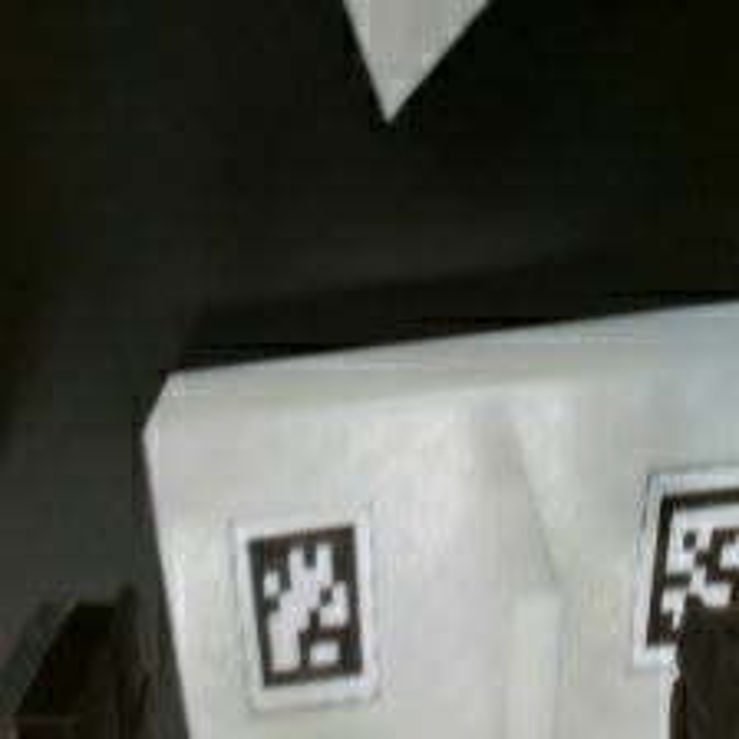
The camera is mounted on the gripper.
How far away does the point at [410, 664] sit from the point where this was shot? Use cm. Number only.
10.2

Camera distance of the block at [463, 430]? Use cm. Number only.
9.1

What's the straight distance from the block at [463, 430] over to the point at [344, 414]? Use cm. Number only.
2.1

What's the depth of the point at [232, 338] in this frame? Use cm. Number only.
9.9

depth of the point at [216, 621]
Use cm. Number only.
9.9

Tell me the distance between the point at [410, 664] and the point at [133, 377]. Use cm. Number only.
6.2

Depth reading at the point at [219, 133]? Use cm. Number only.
9.1

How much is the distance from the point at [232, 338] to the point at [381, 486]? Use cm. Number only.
3.3

